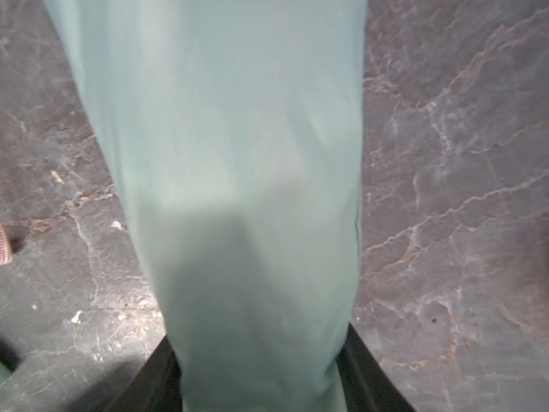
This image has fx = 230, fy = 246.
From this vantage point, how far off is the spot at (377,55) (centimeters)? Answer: 8.6 cm.
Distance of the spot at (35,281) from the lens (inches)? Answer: 3.8 in.
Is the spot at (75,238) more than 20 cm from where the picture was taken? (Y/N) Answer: N.
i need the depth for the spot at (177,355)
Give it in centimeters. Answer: 7.4 cm.
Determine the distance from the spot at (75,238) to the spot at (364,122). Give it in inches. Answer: 5.0 in.
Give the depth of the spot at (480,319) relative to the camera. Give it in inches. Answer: 4.3 in.
